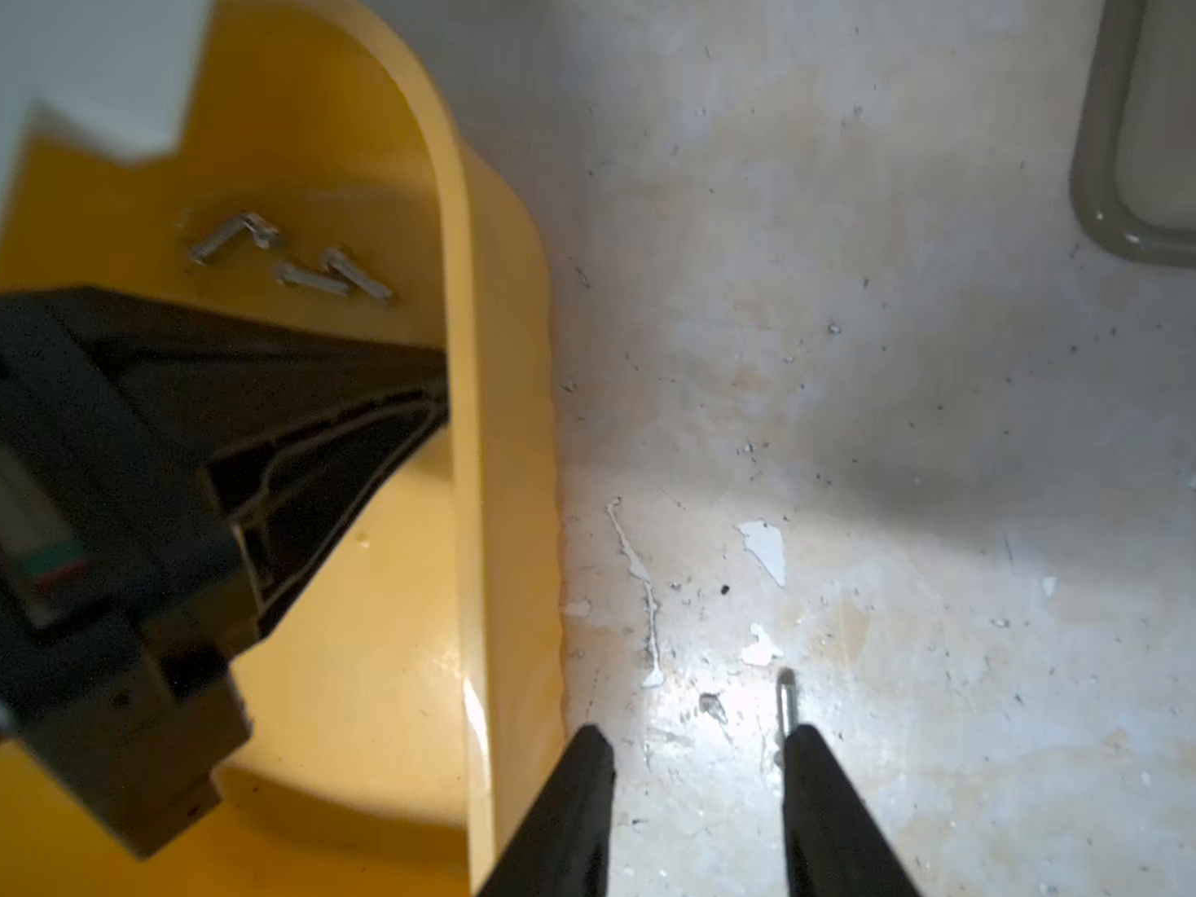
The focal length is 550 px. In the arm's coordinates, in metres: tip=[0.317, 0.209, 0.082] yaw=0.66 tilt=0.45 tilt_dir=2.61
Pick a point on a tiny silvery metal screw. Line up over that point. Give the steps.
Tiny silvery metal screw: at (339, 263)
Where the gripper would land: (723, 619)
Gap right in the picture: about -0.123 m
Gap up in the picture: about 0.102 m
Picture right, in the arm's axes = (cos(yaw), sin(yaw)) = (cos(0.66), sin(0.66)) = (0.790, 0.613)
Picture up, in the arm's axes = (-sin(yaw), cos(yaw)) = (-0.613, 0.790)
Move = gap right * picture right + gap up * picture up = -0.123 * (0.790, 0.613) + 0.102 * (-0.613, 0.790) = (-0.160, 0.005) m
New position = tip + move = (0.317, 0.209) + (-0.160, 0.005) = (0.157, 0.214) m
Length of the move = sqrt((-0.160)^2 + 0.005^2) = 0.160 m
Lined up to begin with (within 0.02 m)? 0.160 >= 0.02, so no
